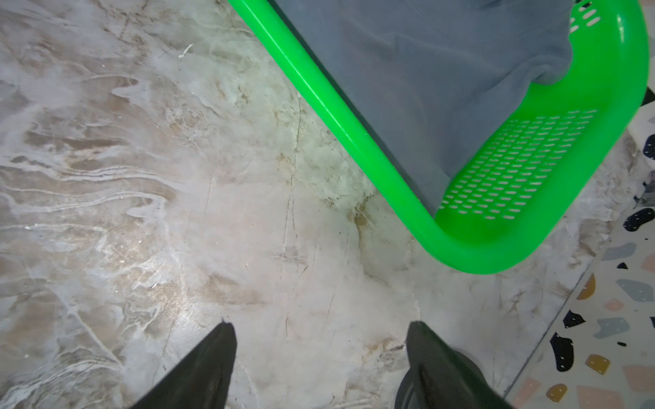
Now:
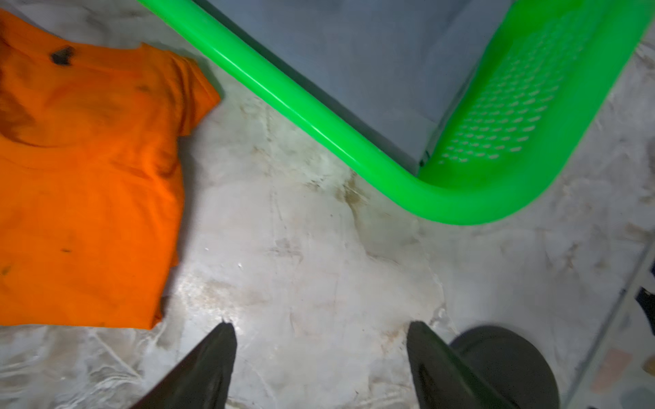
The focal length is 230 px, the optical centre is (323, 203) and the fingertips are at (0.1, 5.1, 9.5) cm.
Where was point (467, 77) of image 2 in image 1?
[479, 146]
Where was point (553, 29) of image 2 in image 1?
[542, 124]
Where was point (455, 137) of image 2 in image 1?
[456, 189]
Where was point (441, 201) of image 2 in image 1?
[452, 248]
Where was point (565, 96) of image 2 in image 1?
[551, 186]
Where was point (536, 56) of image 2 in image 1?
[528, 142]
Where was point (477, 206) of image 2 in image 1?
[480, 259]
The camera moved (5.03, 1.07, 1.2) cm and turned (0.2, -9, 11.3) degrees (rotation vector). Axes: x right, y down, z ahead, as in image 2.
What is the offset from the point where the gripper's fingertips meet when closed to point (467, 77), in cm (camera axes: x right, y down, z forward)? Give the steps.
Match in image 1: (479, 146)
Lens distortion: small
Without the rotation = (479, 146) rotated by (-0.2, 9, -11.3) degrees = (521, 103)
Disparity in x = 521 - 467 = 54 px
Pixels from centre = 521 - 323 = 198 px
Depth = (focal length × move right - pixels from centre × move ahead) / disparity = (230 × 5.03 - 198 × 1.2) / 54 = (1156.9 - 237.6) / 54 = 919.3 / 54 = 17.0 cm
Right of the camera ≈ 10.7 cm
Down from the camera ≈ -8.7 cm
Offset = (right, down, depth) - fingertips = (10.7, -8.7, 17.0) - (0.1, 5.1, 9.5) = (10.6, -13.8, 7.5) cm
Would the fingertips close on that exact spot? no
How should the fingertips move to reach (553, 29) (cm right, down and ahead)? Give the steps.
Match in image 1: (542, 124)
Lens distortion: small
Without the rotation = (542, 124) rotated by (-0.2, 9, -11.3) degrees = (598, 58)
Disparity in x = 598 - 553 = 45 px
Pixels from centre = 598 - 323 = 275 px
Depth = (focal length × move right - pixels from centre × move ahead) / disparity = (230 × 5.03 - 275 × 1.2) / 45 = (1156.9 - 330) / 45 = 826.9 / 45 = 18.4 cm
Right of the camera ≈ 18.5 cm
Down from the camera ≈ -13.1 cm
Offset = (right, down, depth) - fingertips = (18.5, -13.1, 18.4) - (0.1, 5.1, 9.5) = (18.4, -18.2, 8.9) cm
Would the fingertips close on that exact spot? no
